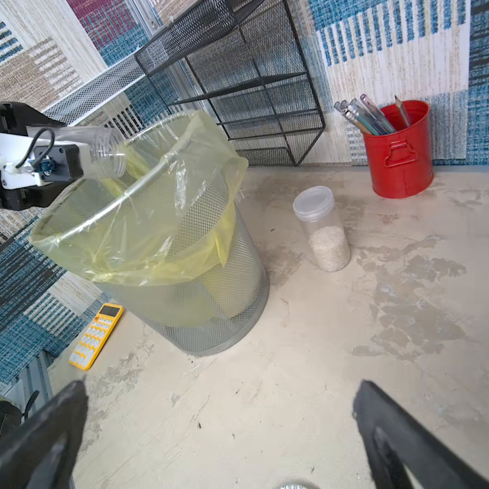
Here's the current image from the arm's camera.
- Is the lined bin located at (x=203, y=224) to your left, gripper-wise? Yes or no?
- Yes.
- you're the gripper. is the lidded jar located at (x=316, y=203) less than 0.15 metres from your fingertips? Yes or no?
- No.
